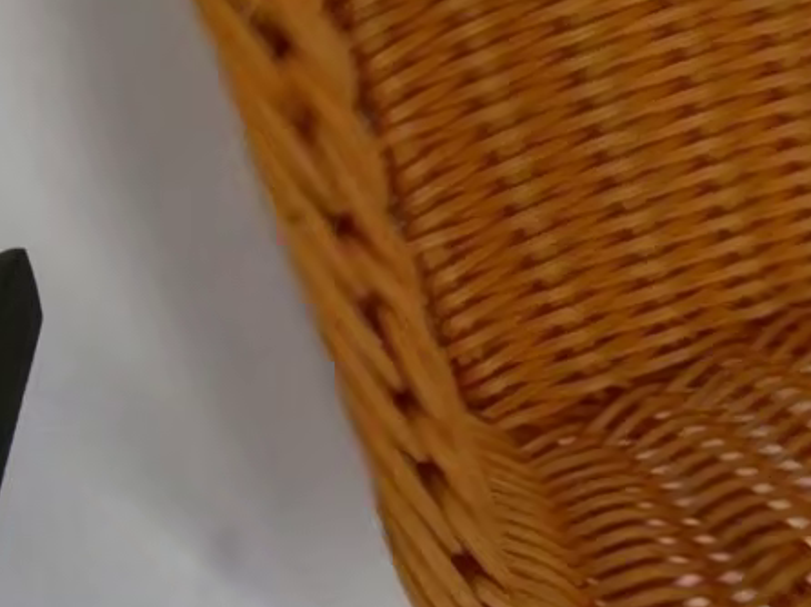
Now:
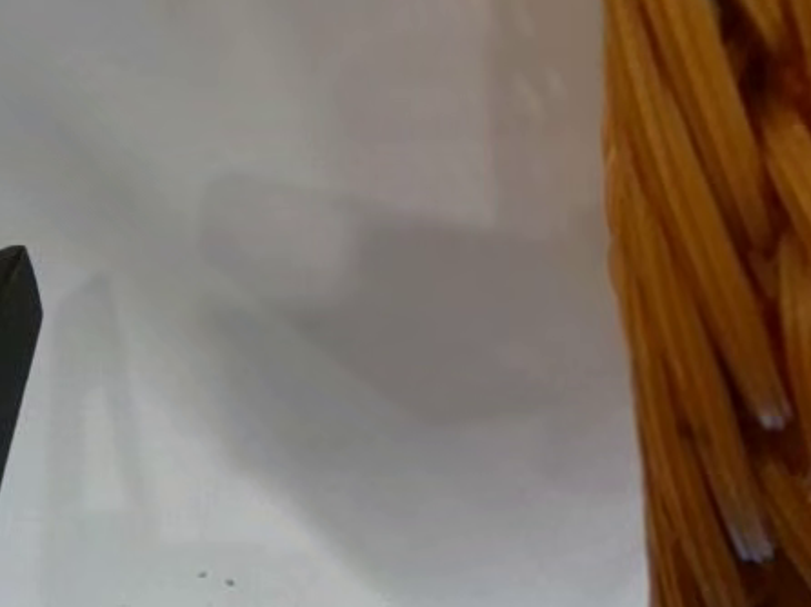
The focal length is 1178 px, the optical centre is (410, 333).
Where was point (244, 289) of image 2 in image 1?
[132, 378]
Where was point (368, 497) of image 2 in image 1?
[250, 535]
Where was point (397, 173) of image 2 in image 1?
[222, 283]
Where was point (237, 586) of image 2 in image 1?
out of view
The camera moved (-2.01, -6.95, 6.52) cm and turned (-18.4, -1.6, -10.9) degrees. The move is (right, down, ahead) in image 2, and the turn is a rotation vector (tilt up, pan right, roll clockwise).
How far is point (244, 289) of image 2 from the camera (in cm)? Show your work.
Same point in image 1: (132, 378)
Lens distortion: small
Without the rotation = (132, 378) rotated by (18.4, 1.6, 10.9) degrees = (188, -60)
Shift in y = -60 - 289 = -349 px
Pixels from centre = -60 - 333 = -393 px
Depth = (focal length × move down - pixels from centre × move ahead) / shift = (1178 × (-6.95) - (-393) × 6.52) / (-349) = (-8187.1 - (-2562.36)) / (-349) = -5624.74 / (-349) = 16.1 cm
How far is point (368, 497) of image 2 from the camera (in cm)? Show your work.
Same point in image 1: (250, 535)
Lens distortion: small
Without the rotation = (250, 535) rotated by (18.4, 1.6, 10.9) degrees = (284, 125)
Shift in y = 125 - 497 = -372 px
Pixels from centre = 125 - 333 = -208 px
Depth = (focal length × move down - pixels from centre × move ahead) / shift = (1178 × (-6.95) - (-208) × 6.52) / (-372) = (-8187.1 - (-1356.16)) / (-372) = -6830.94 / (-372) = 18.4 cm
